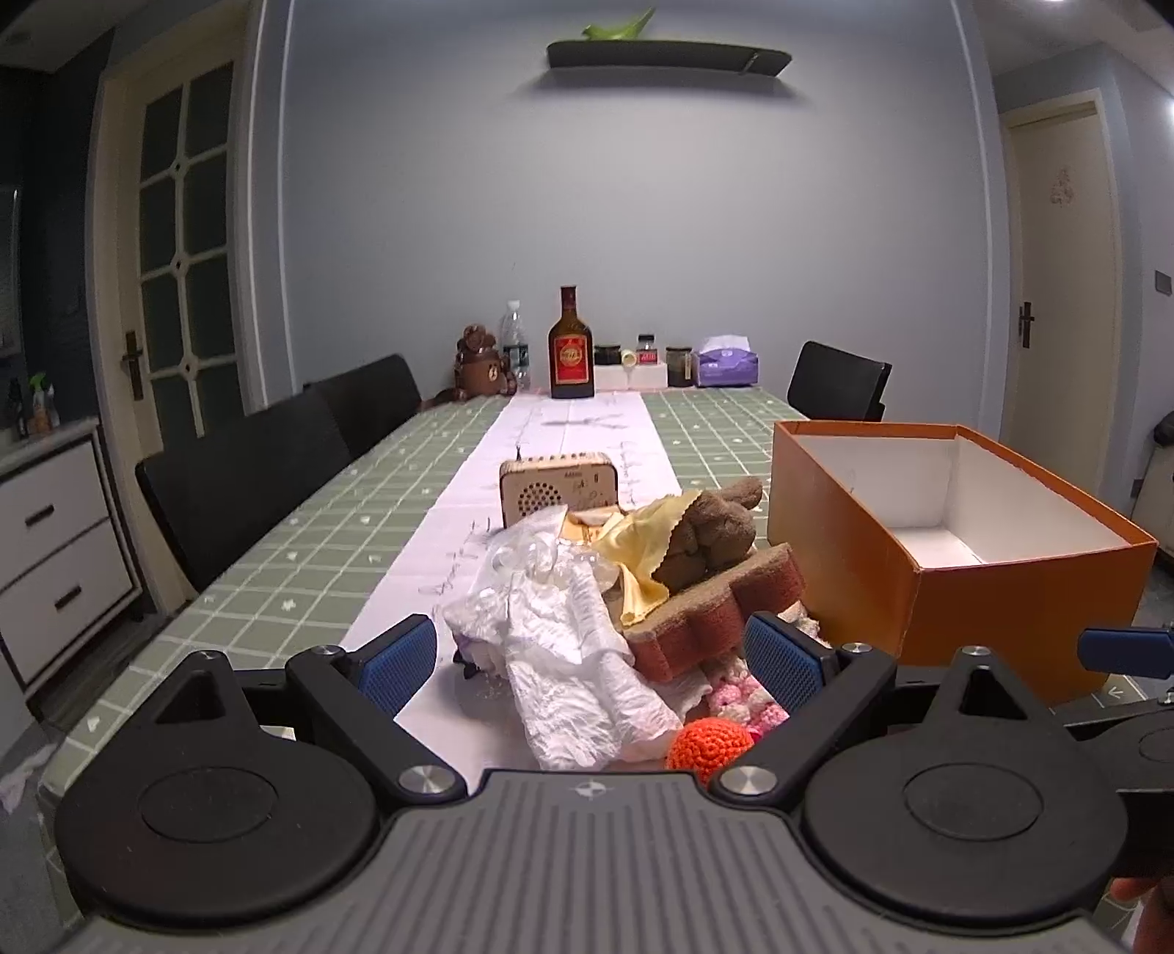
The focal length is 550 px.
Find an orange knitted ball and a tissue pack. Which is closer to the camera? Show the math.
Orange knitted ball: at (708, 742), depth ≈ 22.7 cm
Tissue pack: at (726, 362), depth ≈ 125.8 cm
Depths: 22.7 < 125.8
Closer: orange knitted ball
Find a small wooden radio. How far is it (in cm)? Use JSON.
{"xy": [557, 487], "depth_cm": 52.9}
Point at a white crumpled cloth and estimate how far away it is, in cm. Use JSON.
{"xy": [579, 652], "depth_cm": 29.3}
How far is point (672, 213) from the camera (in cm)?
121.9
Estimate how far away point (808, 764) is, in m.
0.064
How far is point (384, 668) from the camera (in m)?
0.118
